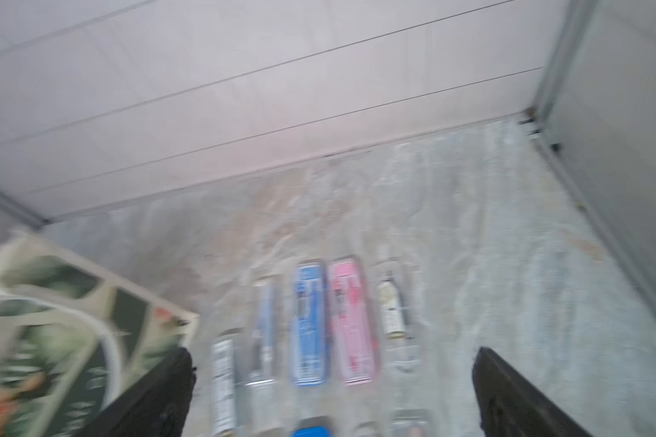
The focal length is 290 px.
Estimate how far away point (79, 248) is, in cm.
61.3
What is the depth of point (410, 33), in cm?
44.0
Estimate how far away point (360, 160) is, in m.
0.560
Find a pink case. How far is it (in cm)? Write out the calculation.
Pixel: (347, 292)
Edge pixels: (332, 323), (368, 318)
Apparent size = sqrt((368 - 332)**2 + (323 - 318)**2) = 36 px
Physical size ~ 5.1 cm
Depth = focal length * physical size / apparent size = 290 * 5.1 / 36 = 41.1 cm
